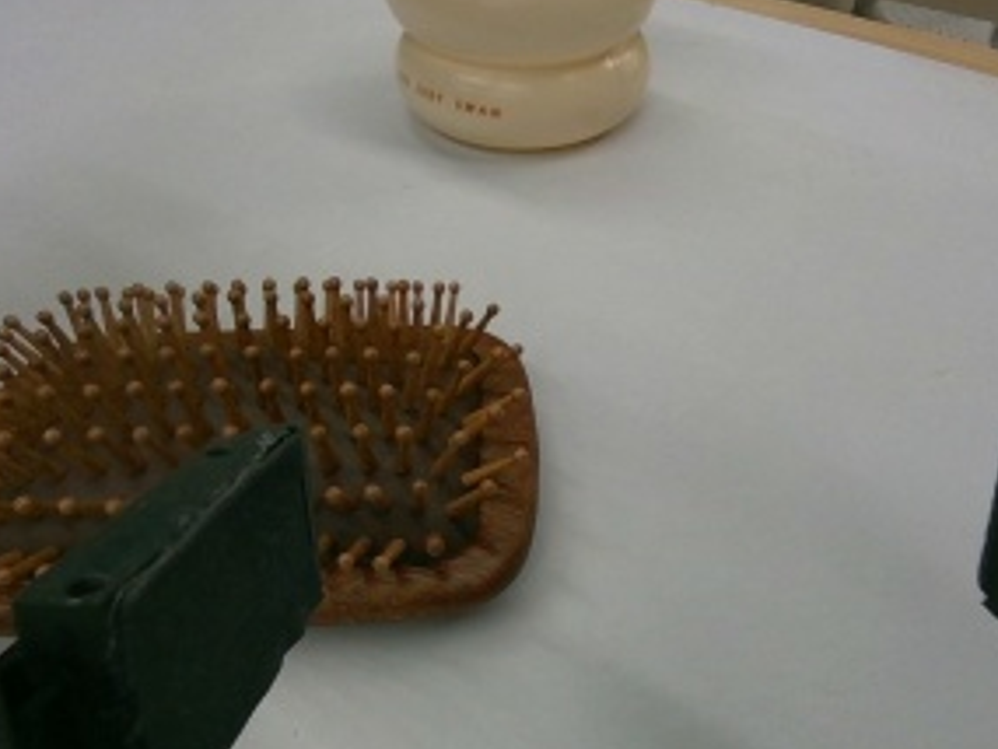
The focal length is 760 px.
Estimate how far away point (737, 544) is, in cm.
17.6
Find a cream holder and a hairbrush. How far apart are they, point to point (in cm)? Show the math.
Cream holder: pixel (527, 64), depth ~ 26.9 cm
Hairbrush: pixel (148, 372), depth ~ 18.1 cm
Gap across the image ~ 14.1 cm
Depth gap = 26.9 - 18.1 = 8.8 cm
Straight-line distance = sqrt(gap across the image**2 + depth gap**2) = sqrt(14.1**2 + 8.8**2) = 16.6 cm
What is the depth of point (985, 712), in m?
0.150
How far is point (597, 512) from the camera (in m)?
0.181
